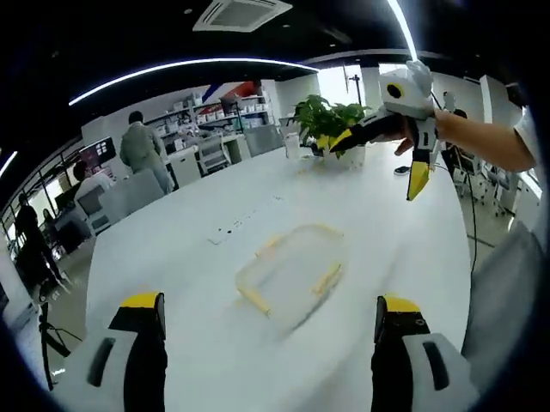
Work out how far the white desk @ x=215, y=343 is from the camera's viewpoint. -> 22.0 centimeters
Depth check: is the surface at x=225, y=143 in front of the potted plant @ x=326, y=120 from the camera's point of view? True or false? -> False
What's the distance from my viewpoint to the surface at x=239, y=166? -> 106.9 centimeters
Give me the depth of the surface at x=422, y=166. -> 14.8 centimeters
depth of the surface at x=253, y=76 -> 542.8 centimeters
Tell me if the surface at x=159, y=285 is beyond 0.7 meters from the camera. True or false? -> False
